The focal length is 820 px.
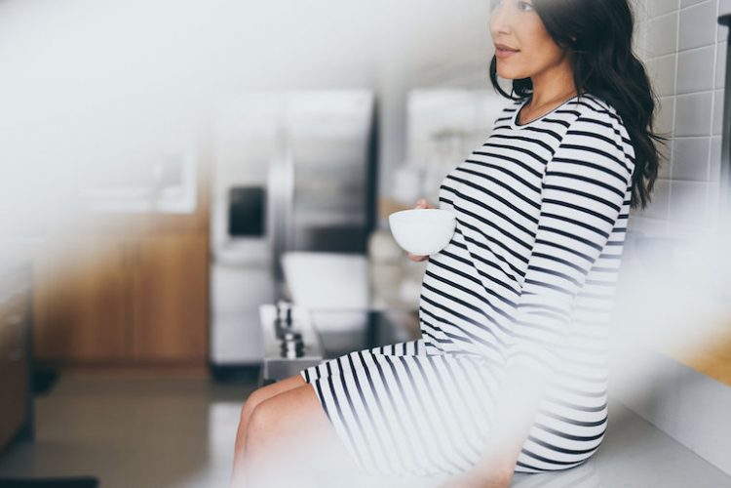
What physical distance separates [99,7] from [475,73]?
263cm

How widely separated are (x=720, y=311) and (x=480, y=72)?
67.7 inches

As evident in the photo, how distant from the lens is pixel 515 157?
1196 millimetres

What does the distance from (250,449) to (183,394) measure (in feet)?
10.3

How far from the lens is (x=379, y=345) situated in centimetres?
212

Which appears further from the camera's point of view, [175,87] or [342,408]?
[175,87]

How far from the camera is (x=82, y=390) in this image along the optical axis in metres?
4.22

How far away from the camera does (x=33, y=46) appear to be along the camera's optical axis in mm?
4625

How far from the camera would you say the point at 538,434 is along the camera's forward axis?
1.20 metres

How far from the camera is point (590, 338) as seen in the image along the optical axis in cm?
118

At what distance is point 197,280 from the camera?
4.56 m

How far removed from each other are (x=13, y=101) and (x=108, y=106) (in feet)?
1.84

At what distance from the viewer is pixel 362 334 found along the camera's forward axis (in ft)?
7.34

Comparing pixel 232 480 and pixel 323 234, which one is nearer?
pixel 232 480

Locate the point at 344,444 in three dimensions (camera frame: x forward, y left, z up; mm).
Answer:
(1175, 30, -287)

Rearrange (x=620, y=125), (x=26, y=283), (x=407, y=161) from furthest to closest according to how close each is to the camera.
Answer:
(x=407, y=161)
(x=26, y=283)
(x=620, y=125)

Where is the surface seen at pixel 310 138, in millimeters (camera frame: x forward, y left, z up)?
(4559, 306, 587)

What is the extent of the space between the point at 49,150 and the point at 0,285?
169 centimetres

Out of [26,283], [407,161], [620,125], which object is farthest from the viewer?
[407,161]

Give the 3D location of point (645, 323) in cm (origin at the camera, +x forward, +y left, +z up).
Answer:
(148, -51, -14)

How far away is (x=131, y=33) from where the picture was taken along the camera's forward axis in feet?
15.5

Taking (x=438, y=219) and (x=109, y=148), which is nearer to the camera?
(x=438, y=219)

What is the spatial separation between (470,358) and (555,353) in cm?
18
